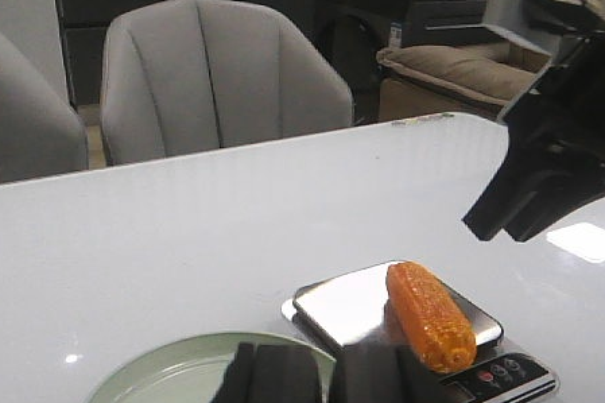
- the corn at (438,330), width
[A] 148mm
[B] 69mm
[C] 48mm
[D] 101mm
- C
